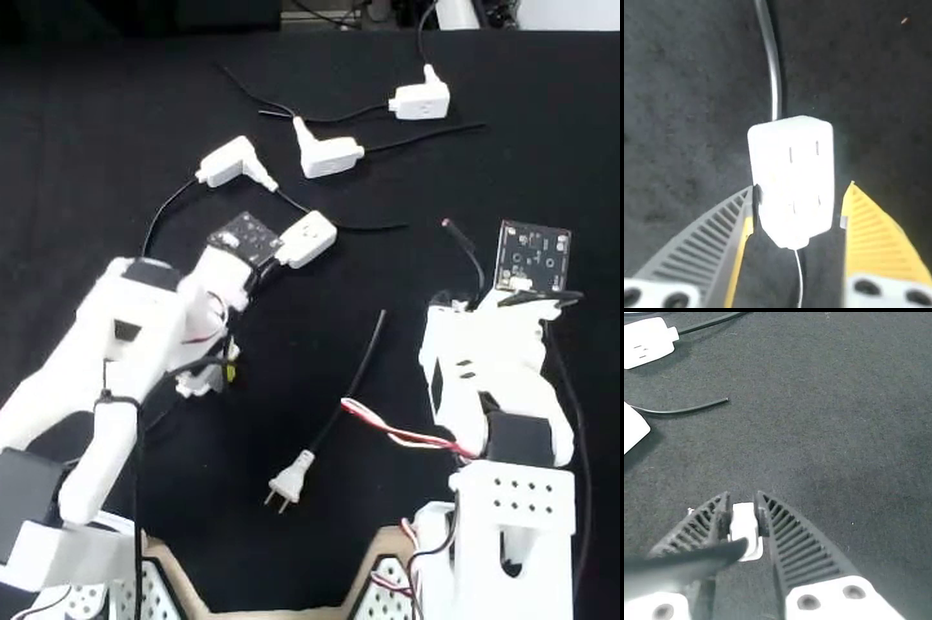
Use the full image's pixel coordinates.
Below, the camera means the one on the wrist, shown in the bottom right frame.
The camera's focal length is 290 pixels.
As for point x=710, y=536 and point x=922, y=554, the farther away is point x=922, y=554.
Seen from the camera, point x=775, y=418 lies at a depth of 233 millimetres.
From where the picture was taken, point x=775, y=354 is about 256 millimetres away.
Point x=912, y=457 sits 218 millimetres from the camera.
